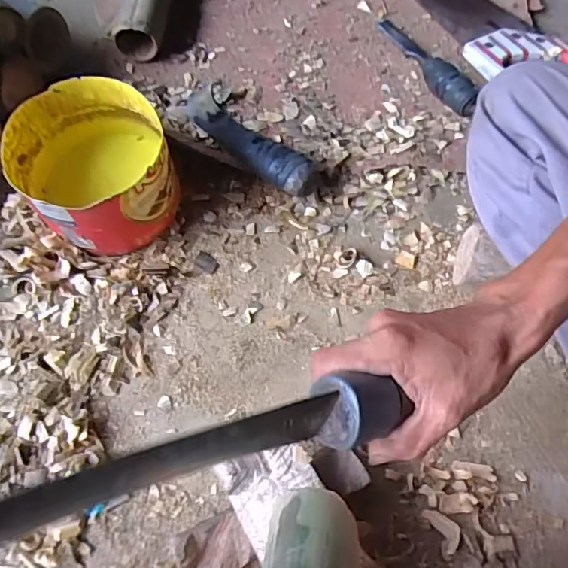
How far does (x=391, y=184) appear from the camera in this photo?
1.886 ft

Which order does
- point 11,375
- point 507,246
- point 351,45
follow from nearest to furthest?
1. point 507,246
2. point 11,375
3. point 351,45

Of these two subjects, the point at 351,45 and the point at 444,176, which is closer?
the point at 444,176

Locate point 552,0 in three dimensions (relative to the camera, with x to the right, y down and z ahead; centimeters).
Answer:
(36.3, -38.4, 69.3)

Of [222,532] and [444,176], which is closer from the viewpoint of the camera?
[222,532]

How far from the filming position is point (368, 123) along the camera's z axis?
61.1cm

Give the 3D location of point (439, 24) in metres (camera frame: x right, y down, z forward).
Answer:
(0.200, -0.334, 0.659)

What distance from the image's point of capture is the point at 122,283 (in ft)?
1.685

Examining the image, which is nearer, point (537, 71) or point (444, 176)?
point (537, 71)

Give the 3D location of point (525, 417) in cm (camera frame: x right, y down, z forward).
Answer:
(22.1, 12.2, 47.4)

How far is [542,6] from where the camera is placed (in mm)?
684

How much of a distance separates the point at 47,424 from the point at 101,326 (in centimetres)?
9.8

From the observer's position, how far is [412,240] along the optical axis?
21.65 inches

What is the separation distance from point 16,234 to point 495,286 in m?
0.457

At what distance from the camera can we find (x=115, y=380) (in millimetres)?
483

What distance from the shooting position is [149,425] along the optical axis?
18.61 inches

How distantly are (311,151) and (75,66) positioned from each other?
0.313 metres

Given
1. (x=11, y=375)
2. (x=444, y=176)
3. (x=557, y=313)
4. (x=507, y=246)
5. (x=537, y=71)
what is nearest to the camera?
(x=557, y=313)

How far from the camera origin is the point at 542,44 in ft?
2.050

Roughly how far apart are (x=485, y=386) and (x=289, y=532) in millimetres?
145

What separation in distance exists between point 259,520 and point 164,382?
0.164 m

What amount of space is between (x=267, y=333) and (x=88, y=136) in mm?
291

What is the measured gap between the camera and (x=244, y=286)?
53.1 centimetres
